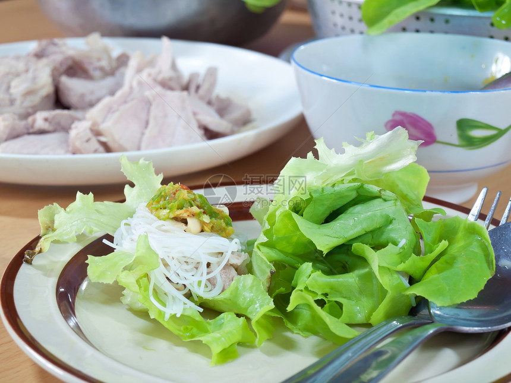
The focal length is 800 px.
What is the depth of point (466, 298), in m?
0.306
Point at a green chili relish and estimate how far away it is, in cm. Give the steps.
Pixel: (189, 208)
Opposite edges: (154, 195), (233, 228)
Apparent size = √((233 - 154)² + (228 - 195)²) = 86 px
Physical size ≈ 3.8 cm
Depth = focal length · physical size / apparent size = 800 · 3.8 / 86 = 35.3 cm
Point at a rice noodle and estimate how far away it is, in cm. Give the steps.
Pixel: (177, 259)
Opposite edges: (122, 221), (221, 290)
Apparent size = √((221 - 122)² + (290 - 221)²) = 121 px
Physical size ≈ 5.2 cm
Depth = focal length · physical size / apparent size = 800 · 5.2 / 121 = 34.4 cm
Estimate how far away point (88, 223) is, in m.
0.355
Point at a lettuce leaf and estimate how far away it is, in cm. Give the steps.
Pixel: (362, 240)
Opposite edges: (255, 241), (489, 240)
Apparent size = √((489 - 255)² + (241 - 240)²) = 234 px
Physical size ≈ 9.8 cm
Depth = focal length · physical size / apparent size = 800 · 9.8 / 234 = 33.5 cm
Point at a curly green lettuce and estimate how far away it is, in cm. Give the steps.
Pixel: (146, 260)
Opposite edges: (55, 203), (258, 344)
Apparent size = √((258 - 55)² + (344 - 203)²) = 247 px
Physical size ≈ 10.1 cm
Depth = focal length · physical size / apparent size = 800 · 10.1 / 247 = 32.7 cm
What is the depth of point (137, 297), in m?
0.328
